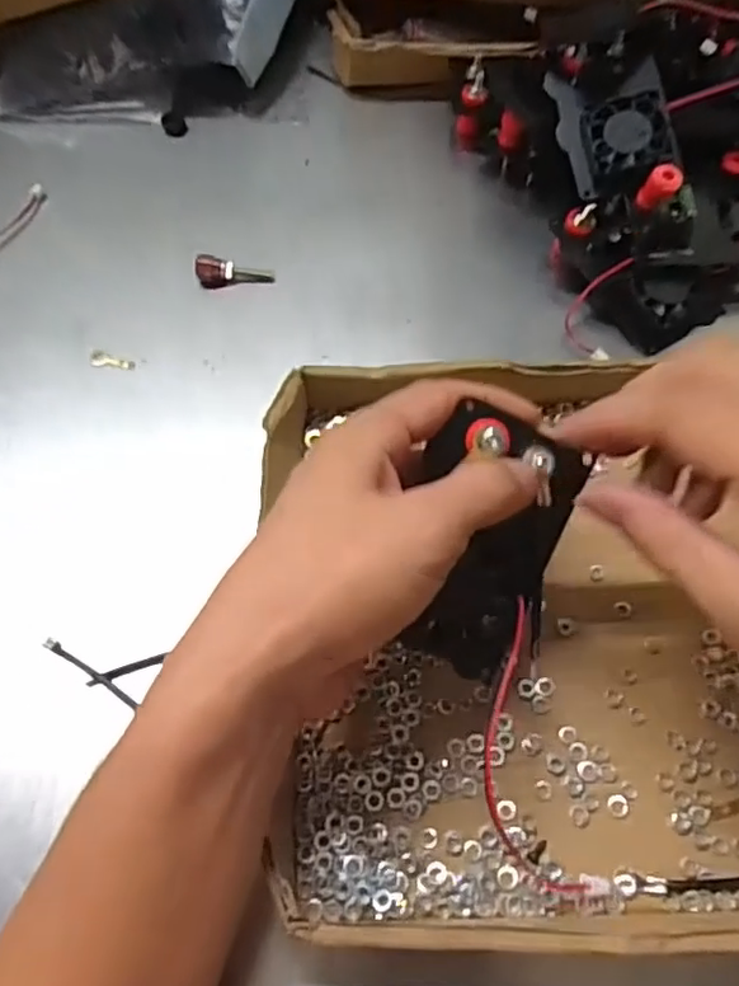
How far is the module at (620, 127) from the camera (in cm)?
38.3
